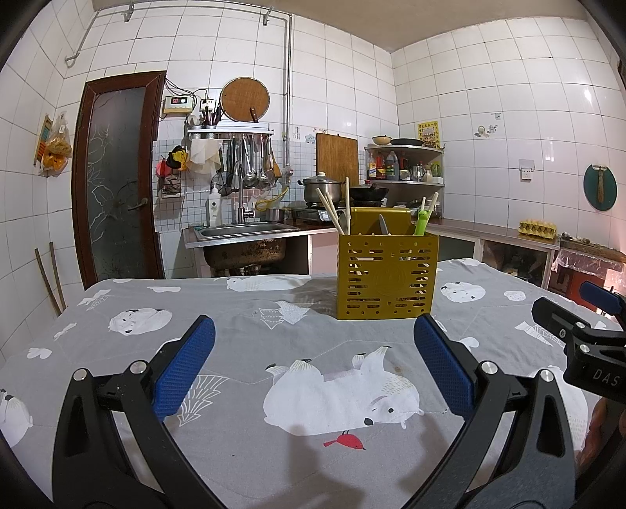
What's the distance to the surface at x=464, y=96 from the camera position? 1538 millimeters.
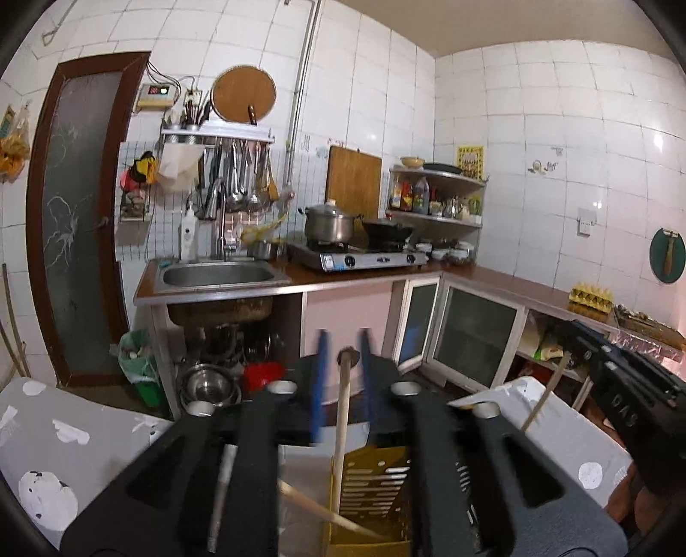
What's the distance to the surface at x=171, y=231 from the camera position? 1111 millimeters.
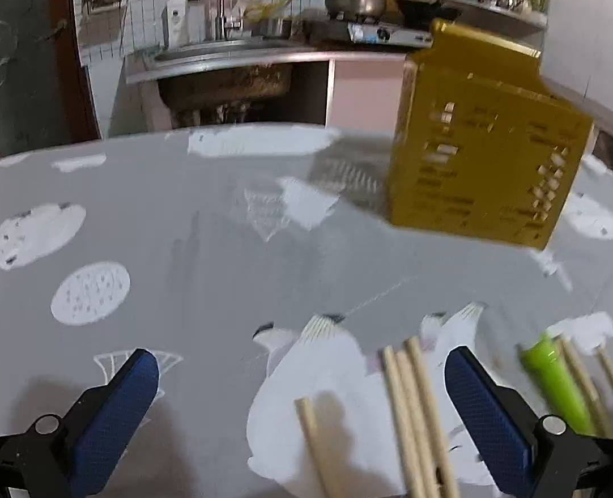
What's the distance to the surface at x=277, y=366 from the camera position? 178 millimeters.
